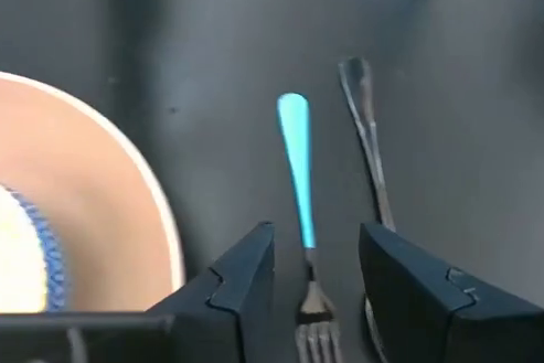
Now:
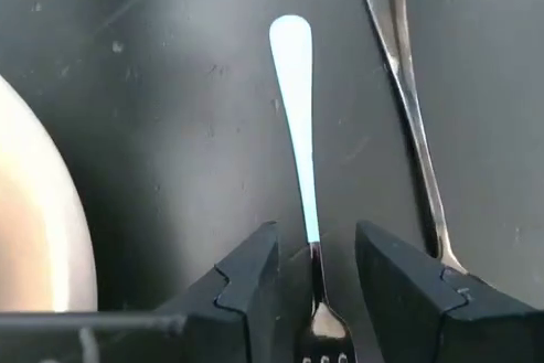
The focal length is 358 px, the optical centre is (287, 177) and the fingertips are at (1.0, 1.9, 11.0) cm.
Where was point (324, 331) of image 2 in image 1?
[317, 310]
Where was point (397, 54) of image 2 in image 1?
[364, 121]
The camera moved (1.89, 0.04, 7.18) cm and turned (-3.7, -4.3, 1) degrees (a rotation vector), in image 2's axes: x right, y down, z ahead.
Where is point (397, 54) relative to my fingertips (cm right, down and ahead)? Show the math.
Same point in image 1: (364, 121)
Lens distortion: small
Corrected for the turn = (364, 121) rotated by (3.7, 4.3, -1) degrees = (393, 94)
Parallax in y = 94 − 54 = 40 px
Pixels from centre = 94 − 177 = -83 px
Depth = (focal length × move down − pixels from centre × move ahead) / parallax = (358 × 0.04 − (-83) × 7.18) / 40 = (14.32 − (-595.94)) / 40 = 610.26 / 40 = 15.3 cm
Right of the camera = (x − centre x) × depth / focal length = (397 − 287) × 15.3 / 358 = 4.7 cm
Down from the camera = (y − centre y) × depth / focal length = (54 − 177) × 15.3 / 358 = -5.3 cm
Offset = (right, down, depth) − fingertips = (4.7, -5.3, 15.3) − (1.0, 1.9, 11.0) = (3.7, -7.2, 4.3) cm
Is that point where the fingertips would close? no
